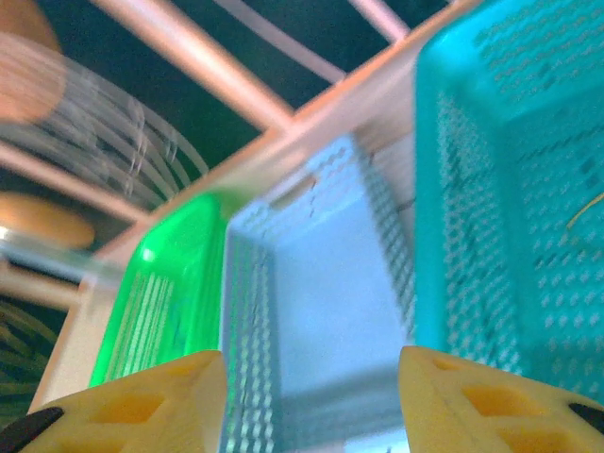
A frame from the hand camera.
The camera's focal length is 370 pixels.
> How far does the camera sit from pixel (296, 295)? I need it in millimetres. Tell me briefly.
The camera is 463 millimeters from pixel (296, 295).
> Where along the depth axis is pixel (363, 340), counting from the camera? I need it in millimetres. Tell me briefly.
Estimated at 370 millimeters.
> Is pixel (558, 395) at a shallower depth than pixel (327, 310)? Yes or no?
yes
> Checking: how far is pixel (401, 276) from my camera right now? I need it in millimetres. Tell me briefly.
Looks like 310 millimeters.
